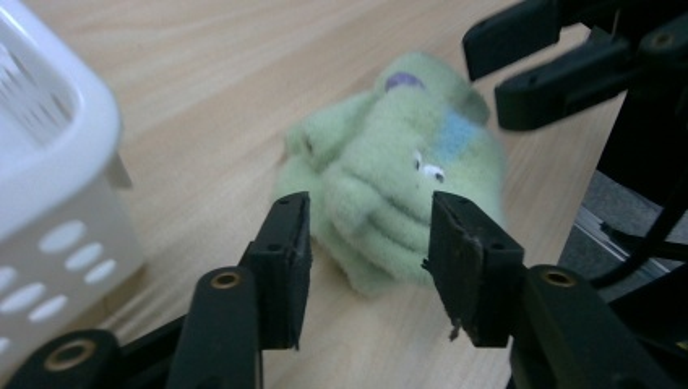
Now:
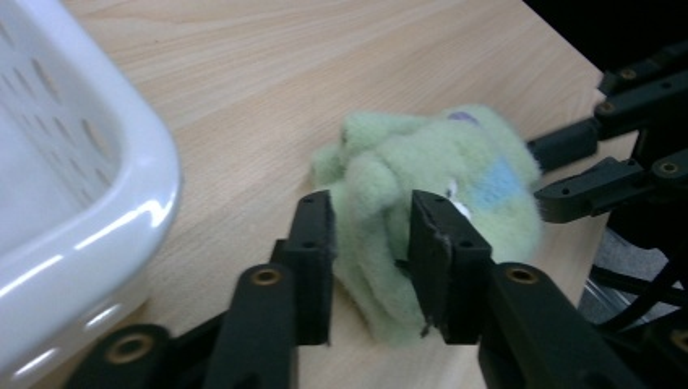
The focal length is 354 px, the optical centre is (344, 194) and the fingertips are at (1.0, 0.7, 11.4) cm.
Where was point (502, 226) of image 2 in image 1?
[472, 168]
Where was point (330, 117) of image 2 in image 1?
[304, 98]
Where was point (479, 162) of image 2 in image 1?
[431, 125]
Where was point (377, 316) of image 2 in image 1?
[354, 265]
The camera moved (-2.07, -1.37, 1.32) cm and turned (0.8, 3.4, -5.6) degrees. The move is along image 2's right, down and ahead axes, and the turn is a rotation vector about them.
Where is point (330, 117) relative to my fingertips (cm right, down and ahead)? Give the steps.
Same point in image 1: (304, 98)
Lens distortion: small
Corrected for the turn = (304, 98) rotated by (-0.8, -3.4, 5.6) degrees = (292, 98)
Disparity in x = 292 - 330 = -38 px
Pixels from centre = 292 - 344 = -52 px
Depth = (focal length · move right - pixels from centre · move ahead) / disparity = (354 · (-2.07) - (-52) · 1.32) / (-38) = (-732.78 - (-68.64)) / (-38) = -664.14 / (-38) = 17.5 cm
Right of the camera = (x - centre x) · depth / focal length = (330 - 344) · 17.5 / 354 = -0.7 cm
Down from the camera = (y - centre y) · depth / focal length = (117 - 194) · 17.5 / 354 = -3.8 cm
From the fingertips = (right, down, depth) - fingertips = (-0.7, -3.8, 17.5) - (1.0, 0.7, 11.4) = (-1.7, -4.5, 6.1) cm
Between the fingers? no
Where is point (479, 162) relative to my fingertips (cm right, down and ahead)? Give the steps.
Same point in image 1: (431, 125)
Lens distortion: small
Corrected for the turn = (431, 125) rotated by (-0.8, -3.4, 5.6) degrees = (415, 139)
Disparity in x = 415 - 479 = -64 px
Pixels from centre = 415 - 344 = 71 px
Depth = (focal length · move right - pixels from centre · move ahead) / disparity = (354 · (-2.07) - 71 · 1.32) / (-64) = (-732.78 - 93.72) / (-64) = -826.5 / (-64) = 12.9 cm
Right of the camera = (x - centre x) · depth / focal length = (479 - 344) · 12.9 / 354 = 4.9 cm
Down from the camera = (y - centre y) · depth / focal length = (162 - 194) · 12.9 / 354 = -1.2 cm
From the fingertips = (right, down, depth) - fingertips = (4.9, -1.2, 12.9) - (1.0, 0.7, 11.4) = (3.9, -1.9, 1.5) cm
Between the fingers? no
